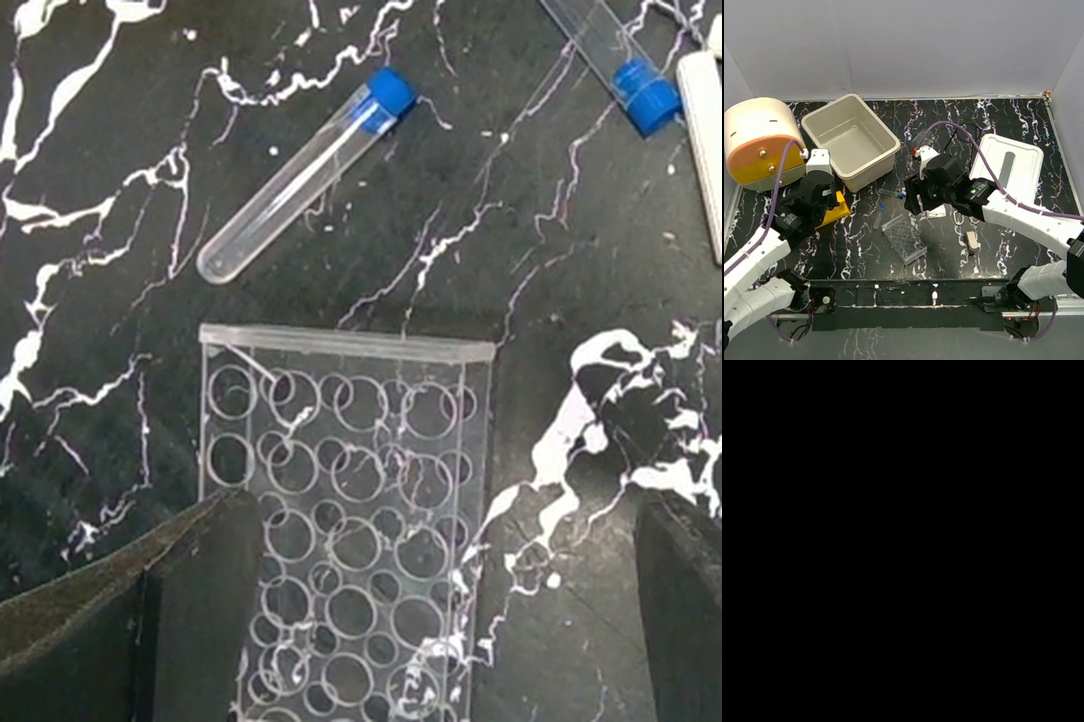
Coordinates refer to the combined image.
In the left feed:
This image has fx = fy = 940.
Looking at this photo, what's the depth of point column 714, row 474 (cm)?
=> 24.5 centimeters
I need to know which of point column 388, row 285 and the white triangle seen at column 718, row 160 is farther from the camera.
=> Point column 388, row 285
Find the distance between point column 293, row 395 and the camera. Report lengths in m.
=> 0.284 meters
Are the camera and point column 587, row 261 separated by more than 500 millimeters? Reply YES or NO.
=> NO
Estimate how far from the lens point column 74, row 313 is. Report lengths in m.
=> 0.323 meters
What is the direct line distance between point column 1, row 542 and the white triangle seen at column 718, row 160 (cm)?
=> 26.6 centimeters
